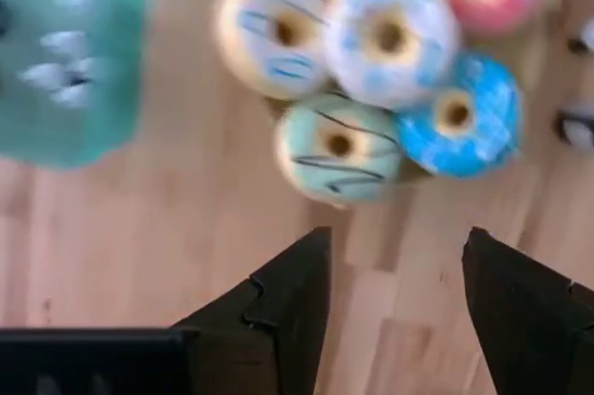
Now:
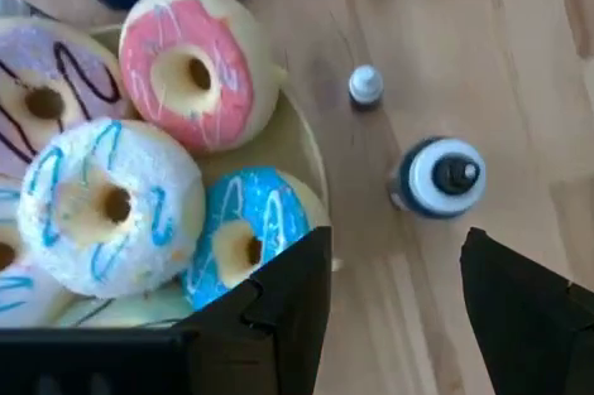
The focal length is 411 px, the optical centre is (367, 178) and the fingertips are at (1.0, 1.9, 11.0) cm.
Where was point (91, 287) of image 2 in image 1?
[359, 89]
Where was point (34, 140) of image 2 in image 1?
out of view
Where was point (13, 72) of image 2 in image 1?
out of view
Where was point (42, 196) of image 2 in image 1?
[355, 10]
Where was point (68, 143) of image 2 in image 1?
out of view
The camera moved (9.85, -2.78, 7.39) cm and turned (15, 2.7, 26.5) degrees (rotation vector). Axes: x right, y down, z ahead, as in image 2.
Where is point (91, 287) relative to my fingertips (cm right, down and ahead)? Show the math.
Same point in image 1: (359, 89)
Lens distortion: small
With the camera's turn undone = (359, 89) rotated by (-15, -2.7, -26.5) degrees = (327, 211)
Shift in x = 327 - 91 = 236 px
Pixels from centre = 327 - 367 = -40 px
Depth = (focal length · move right - pixels from centre · move ahead) / shift = (411 · 9.85 - (-40) · 7.39) / 236 = (4048.35 - (-295.6)) / 236 = 4343.95 / 236 = 18.4 cm
Right of the camera = (x - centre x) · depth / focal length = (91 - 367) · 18.4 / 411 = -12.4 cm
Down from the camera = (y - centre y) · depth / focal length = (287 - 178) · 18.4 / 411 = 4.9 cm
From the fingertips = (right, down, depth) - fingertips = (-12.4, 4.9, 18.4) - (1.0, 1.9, 11.0) = (-13.4, 3.0, 7.4) cm
Between the fingers? no
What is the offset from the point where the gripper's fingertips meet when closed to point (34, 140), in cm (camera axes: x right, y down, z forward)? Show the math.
Same point in image 1: out of view, so can't triangulate
Depth by eye ≈ 20.4 cm
Right of the camera ≈ -16.8 cm
Down from the camera ≈ -1.9 cm
From the fingertips = (right, down, depth) - fingertips = (-16.8, -1.9, 20.4) - (1.0, 1.9, 11.0) = (-17.8, -3.8, 9.4) cm
Between the fingers? no
